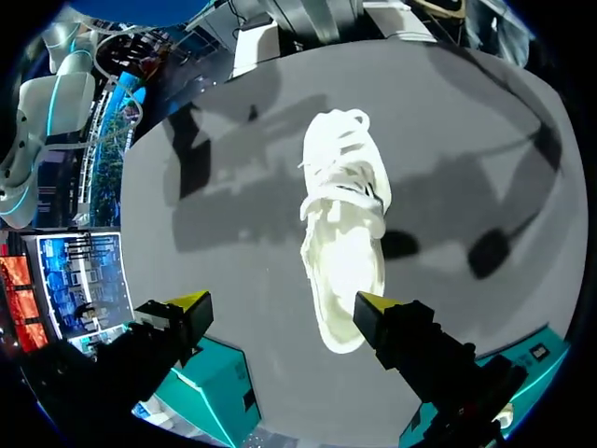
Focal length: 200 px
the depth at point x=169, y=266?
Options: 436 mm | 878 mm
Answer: 436 mm
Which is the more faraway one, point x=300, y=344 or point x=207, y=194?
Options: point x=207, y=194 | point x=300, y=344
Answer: point x=207, y=194
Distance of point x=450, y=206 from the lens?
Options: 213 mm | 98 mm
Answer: 213 mm
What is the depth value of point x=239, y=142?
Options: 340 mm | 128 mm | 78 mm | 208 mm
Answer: 340 mm
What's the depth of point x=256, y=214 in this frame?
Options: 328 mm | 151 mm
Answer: 328 mm
